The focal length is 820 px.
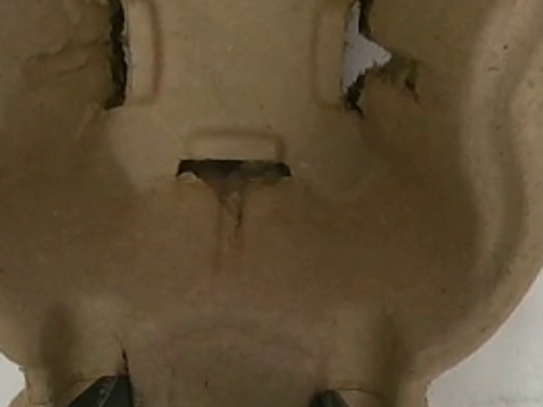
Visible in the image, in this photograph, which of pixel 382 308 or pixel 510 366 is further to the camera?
pixel 510 366

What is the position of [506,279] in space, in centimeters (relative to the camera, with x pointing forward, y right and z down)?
(12.8, 3.7, 1.2)

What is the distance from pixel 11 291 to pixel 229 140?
5.2cm

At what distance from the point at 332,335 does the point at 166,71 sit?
0.201 ft

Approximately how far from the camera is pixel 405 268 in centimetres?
14.0

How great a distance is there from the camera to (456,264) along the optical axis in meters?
0.13

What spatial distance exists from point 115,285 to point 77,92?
3.8 centimetres

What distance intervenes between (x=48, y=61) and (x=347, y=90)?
57 mm

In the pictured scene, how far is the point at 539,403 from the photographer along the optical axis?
20.9cm

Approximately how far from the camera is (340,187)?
16.0 cm

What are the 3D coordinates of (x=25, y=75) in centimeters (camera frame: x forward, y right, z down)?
(14.0, -4.1, -2.1)

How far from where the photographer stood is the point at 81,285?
0.14 m

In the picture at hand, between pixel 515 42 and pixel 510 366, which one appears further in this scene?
pixel 510 366

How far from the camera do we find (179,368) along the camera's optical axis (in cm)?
14.0

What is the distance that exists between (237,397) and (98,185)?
50mm

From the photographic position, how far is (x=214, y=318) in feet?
0.46

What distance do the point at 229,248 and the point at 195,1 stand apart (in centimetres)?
4.7

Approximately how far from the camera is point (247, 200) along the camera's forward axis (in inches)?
6.33

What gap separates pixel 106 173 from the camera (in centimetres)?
16.1

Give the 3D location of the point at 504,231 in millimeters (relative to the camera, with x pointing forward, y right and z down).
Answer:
(127, 36, 5)
